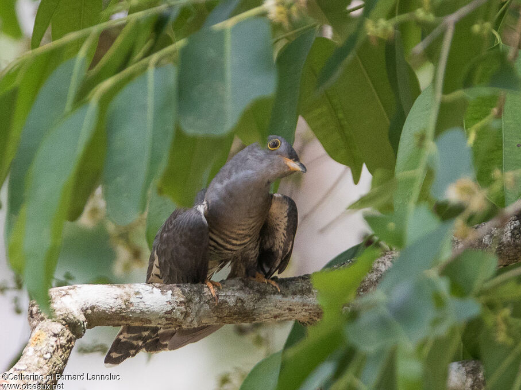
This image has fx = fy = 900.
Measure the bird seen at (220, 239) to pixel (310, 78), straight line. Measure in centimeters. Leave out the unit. 21.2
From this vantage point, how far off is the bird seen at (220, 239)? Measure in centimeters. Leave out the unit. 89.3
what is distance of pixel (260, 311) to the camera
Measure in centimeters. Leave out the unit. 79.4
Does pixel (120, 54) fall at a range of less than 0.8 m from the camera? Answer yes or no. yes
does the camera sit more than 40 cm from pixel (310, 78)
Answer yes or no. yes
